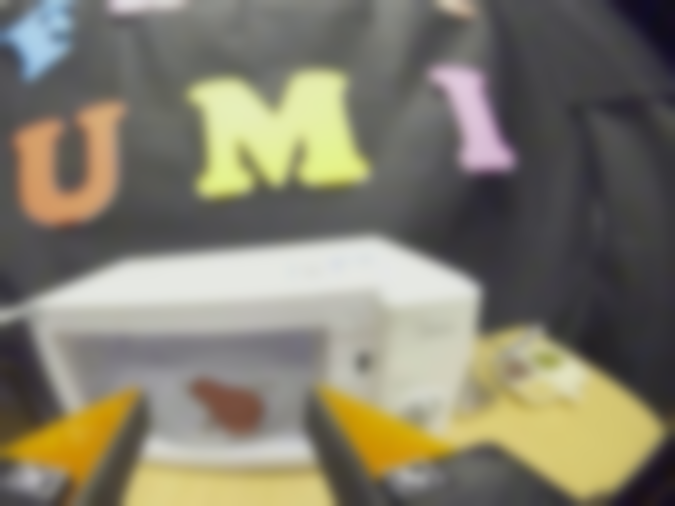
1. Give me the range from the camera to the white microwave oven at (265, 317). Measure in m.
0.25
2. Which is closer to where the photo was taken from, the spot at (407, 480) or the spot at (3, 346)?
spot at (407, 480)
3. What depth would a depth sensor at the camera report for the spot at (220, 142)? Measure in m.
0.64
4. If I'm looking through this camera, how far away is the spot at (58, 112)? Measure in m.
0.52
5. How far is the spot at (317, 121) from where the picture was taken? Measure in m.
0.68
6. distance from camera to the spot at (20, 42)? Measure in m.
0.45
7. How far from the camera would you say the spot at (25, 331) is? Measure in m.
0.19
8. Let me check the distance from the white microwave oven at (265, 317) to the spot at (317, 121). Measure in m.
0.57
